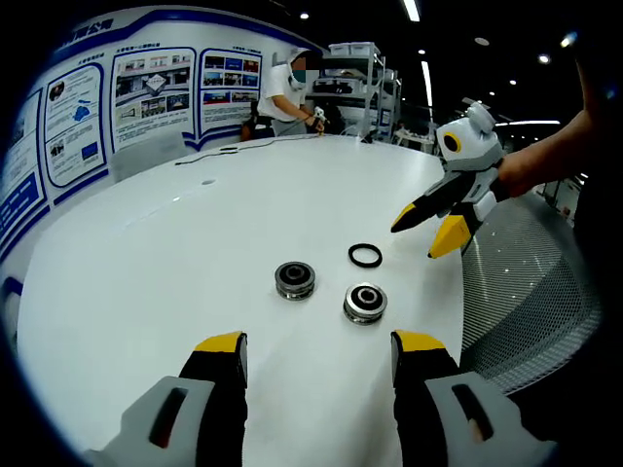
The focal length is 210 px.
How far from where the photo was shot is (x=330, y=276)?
23.7cm

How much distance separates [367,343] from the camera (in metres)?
0.165

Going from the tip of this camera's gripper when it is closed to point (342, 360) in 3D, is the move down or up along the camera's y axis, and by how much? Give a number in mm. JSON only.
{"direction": "down", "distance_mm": 45}

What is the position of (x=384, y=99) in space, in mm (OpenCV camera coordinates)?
(1148, -2304, 2717)

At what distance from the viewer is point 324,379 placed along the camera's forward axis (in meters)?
0.136

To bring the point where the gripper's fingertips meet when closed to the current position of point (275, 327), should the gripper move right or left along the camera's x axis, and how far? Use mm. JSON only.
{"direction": "left", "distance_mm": 40}

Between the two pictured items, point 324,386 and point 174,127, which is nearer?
point 324,386

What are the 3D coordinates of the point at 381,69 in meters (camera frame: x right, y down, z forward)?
(0.892, -2.308, 2.004)

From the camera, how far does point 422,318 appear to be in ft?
0.611

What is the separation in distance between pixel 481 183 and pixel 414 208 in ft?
0.351

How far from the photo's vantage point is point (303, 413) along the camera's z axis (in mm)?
111

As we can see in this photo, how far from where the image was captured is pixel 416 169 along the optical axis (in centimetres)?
78.0

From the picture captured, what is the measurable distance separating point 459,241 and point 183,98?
8.139ft

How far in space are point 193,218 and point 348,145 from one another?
106.2 cm

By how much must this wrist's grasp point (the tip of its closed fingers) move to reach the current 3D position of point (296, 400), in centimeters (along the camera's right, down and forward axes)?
(-1.8, 6.4, 0.4)

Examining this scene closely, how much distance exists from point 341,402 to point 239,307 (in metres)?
0.131

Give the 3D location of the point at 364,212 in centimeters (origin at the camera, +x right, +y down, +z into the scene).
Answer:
(9.3, -4.9, 38.3)

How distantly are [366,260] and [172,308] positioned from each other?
0.244m

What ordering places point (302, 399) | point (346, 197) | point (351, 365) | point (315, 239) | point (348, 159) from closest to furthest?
1. point (302, 399)
2. point (351, 365)
3. point (315, 239)
4. point (346, 197)
5. point (348, 159)

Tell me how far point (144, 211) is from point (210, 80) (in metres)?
2.266

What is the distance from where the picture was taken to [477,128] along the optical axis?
0.517 feet

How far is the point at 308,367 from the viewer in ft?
0.476

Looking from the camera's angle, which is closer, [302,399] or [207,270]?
[302,399]

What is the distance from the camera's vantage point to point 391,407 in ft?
0.369

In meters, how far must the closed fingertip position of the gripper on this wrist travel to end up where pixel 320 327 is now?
0.069

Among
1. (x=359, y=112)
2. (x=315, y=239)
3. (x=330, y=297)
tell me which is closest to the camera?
(x=330, y=297)

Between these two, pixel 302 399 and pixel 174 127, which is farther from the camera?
pixel 174 127
